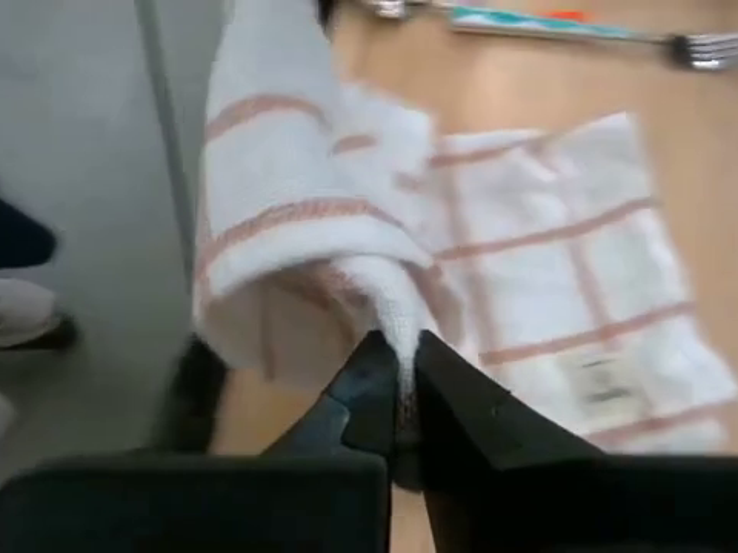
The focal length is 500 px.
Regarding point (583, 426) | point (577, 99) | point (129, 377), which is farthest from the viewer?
point (129, 377)

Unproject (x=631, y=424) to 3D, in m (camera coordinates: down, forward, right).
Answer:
(0.074, 0.251, 0.131)

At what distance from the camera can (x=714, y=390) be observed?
264 millimetres

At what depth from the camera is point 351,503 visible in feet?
0.11

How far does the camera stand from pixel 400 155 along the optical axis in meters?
0.27

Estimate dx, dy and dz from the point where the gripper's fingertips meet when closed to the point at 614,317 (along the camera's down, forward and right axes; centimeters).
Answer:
(0.4, 16.1, 12.5)

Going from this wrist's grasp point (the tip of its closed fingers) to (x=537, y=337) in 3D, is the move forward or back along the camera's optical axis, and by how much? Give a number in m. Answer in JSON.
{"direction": "forward", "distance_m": 0.150}

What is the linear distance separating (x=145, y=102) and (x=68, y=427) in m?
0.65

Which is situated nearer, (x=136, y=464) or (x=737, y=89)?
(x=136, y=464)

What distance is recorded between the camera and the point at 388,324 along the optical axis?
9.6 centimetres

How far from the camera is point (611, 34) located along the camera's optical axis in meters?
0.33

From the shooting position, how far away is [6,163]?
93.0 centimetres

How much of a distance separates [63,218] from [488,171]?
89.9 cm

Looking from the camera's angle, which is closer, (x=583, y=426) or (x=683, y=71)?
(x=583, y=426)

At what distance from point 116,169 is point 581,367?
0.96m

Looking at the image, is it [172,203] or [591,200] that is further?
[172,203]

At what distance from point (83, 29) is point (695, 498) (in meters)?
1.33

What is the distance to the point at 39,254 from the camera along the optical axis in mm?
583

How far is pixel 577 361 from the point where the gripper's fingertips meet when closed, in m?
0.18

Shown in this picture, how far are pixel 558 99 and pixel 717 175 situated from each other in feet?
0.35

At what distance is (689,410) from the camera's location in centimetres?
25.8

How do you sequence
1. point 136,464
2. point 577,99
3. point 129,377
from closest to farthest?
point 136,464, point 577,99, point 129,377

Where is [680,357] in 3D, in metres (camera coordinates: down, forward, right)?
(0.043, 0.268, 0.166)

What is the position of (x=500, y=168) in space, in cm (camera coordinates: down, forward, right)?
(-6.3, 28.8, 7.6)

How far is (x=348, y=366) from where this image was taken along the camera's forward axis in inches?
3.33

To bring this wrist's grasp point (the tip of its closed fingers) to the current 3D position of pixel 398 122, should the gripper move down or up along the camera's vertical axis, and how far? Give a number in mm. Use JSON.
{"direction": "up", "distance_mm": 104}

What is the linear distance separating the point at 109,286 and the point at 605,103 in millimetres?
848
